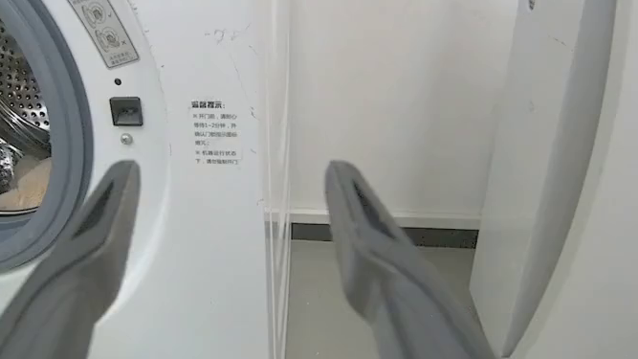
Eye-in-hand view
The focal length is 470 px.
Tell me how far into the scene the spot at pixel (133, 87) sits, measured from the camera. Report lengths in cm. around 31.2 cm
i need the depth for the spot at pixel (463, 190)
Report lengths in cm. around 94.7 cm
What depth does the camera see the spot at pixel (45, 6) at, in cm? around 28.2 cm
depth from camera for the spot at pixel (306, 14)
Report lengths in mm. around 787 mm
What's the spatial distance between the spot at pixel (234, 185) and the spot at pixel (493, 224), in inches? around 20.2 in
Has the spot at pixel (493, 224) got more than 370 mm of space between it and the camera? yes
